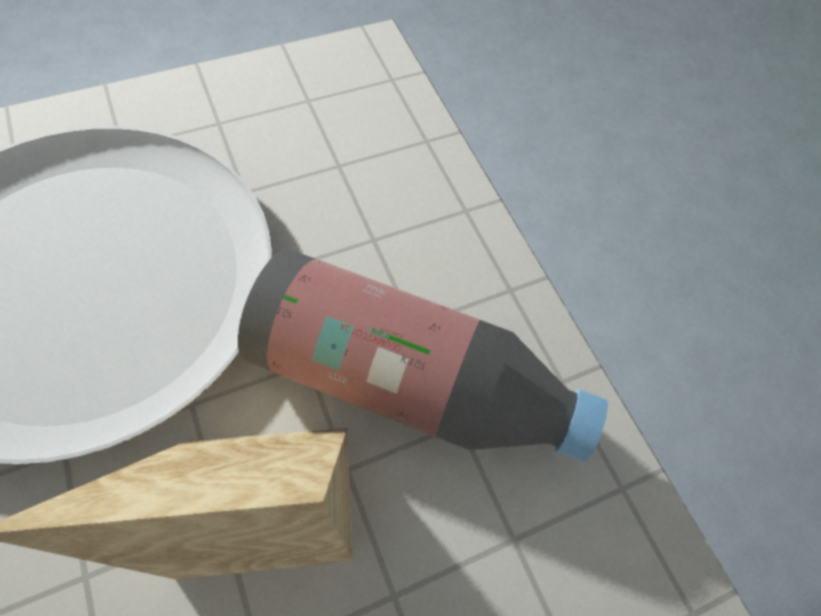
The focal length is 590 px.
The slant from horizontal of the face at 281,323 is 33°.
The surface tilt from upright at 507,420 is 39°.
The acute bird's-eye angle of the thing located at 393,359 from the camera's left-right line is 22°.
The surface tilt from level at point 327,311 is 10°.
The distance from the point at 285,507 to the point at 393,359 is 0.116 m.
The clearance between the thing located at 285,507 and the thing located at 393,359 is 0.013 m.
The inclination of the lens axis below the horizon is 62°.
